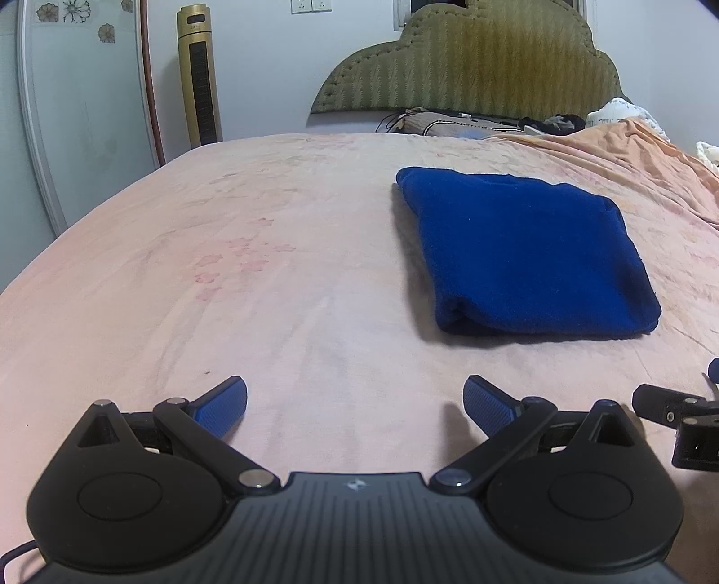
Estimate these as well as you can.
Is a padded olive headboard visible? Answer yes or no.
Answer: yes
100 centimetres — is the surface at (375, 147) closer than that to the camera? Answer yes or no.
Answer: yes
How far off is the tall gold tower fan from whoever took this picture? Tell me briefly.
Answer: Depth: 91.0 centimetres.
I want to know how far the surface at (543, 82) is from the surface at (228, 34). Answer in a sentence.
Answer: My estimate is 147.9 centimetres.
